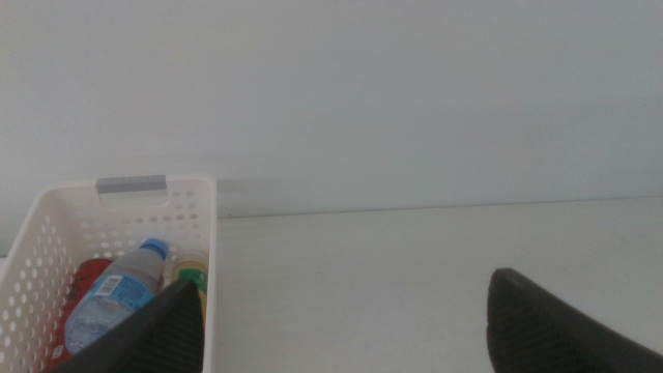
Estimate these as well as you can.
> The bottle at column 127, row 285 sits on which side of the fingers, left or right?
Going by the photo, left.
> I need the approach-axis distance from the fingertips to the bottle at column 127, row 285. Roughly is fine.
29 cm more.
